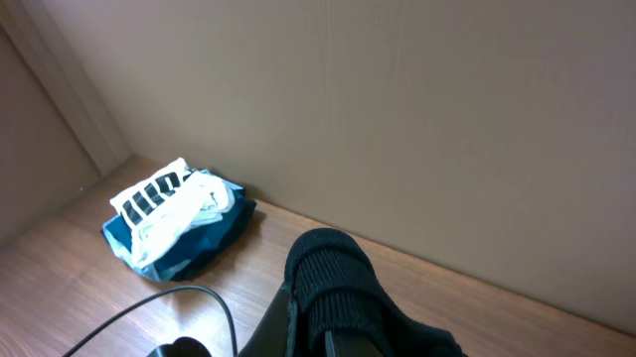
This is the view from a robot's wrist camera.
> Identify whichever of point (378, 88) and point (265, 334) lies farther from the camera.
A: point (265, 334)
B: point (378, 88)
B
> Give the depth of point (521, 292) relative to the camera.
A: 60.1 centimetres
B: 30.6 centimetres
A
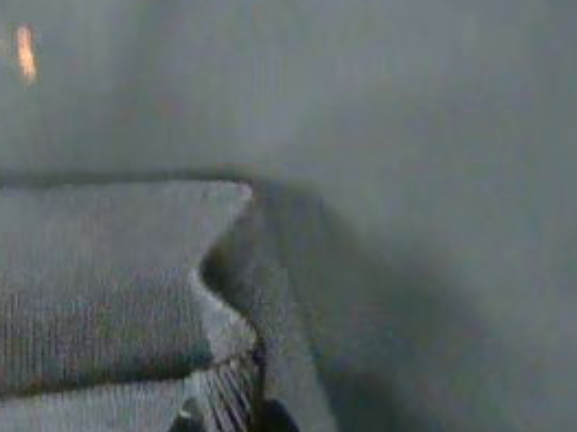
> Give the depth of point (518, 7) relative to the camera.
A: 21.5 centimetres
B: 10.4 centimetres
B
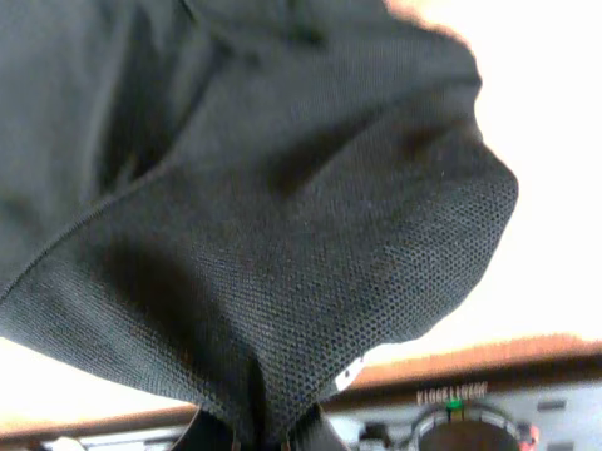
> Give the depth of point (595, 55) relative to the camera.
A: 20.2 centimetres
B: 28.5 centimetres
A
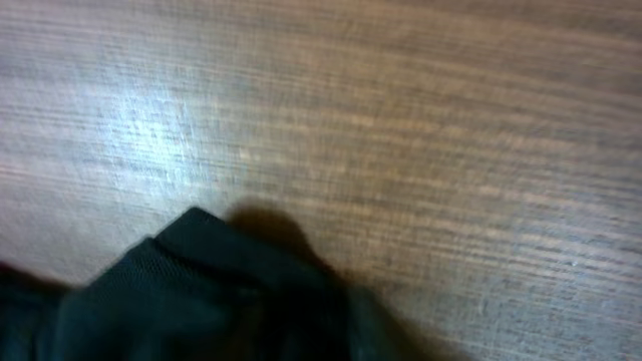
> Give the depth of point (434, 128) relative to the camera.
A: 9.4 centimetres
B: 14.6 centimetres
A
